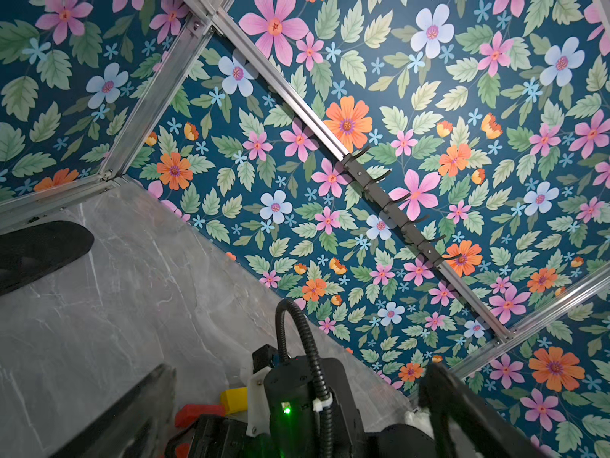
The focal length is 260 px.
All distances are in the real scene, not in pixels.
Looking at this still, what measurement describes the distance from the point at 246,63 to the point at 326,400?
605 millimetres

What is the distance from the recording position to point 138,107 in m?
0.56

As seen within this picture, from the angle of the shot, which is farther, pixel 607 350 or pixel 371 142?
pixel 607 350

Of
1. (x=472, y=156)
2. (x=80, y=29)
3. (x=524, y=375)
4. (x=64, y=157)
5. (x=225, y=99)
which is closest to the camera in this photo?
(x=80, y=29)

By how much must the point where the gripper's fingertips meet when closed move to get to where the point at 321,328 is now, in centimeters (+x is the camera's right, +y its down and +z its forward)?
(5.1, 24.8, 72.6)

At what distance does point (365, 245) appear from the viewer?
740 millimetres

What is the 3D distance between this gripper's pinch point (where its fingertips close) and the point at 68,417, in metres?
0.34

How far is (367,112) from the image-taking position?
59.4cm

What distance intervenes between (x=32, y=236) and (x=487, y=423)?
0.48m

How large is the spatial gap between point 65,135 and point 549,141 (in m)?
1.01

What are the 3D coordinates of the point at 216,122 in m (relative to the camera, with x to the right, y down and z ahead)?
(-0.209, -0.234, 0.606)

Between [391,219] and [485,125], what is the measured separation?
0.968 feet

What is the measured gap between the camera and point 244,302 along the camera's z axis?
61.1cm

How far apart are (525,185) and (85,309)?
0.95 meters

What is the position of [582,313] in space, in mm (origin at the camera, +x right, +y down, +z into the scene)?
(796, 228, 733)

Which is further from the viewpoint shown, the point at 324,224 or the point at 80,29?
the point at 324,224

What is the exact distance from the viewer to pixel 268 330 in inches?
23.96

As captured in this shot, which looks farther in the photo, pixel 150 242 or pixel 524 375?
pixel 524 375

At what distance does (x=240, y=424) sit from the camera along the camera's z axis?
255 mm

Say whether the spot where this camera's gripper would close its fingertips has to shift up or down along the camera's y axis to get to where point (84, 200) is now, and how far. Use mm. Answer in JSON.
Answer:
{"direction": "up", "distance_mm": 100}

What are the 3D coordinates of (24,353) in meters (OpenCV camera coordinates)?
(-0.309, 0.129, 0.279)

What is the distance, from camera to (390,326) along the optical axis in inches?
33.29

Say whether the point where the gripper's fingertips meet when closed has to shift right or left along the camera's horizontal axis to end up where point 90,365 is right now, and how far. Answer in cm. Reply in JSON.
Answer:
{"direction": "left", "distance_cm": 26.6}

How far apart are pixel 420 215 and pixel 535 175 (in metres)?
0.29

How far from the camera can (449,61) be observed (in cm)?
55.5

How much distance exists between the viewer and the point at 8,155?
37.1 centimetres

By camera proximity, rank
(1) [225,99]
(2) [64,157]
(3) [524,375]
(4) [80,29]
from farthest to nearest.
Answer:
(3) [524,375], (1) [225,99], (2) [64,157], (4) [80,29]
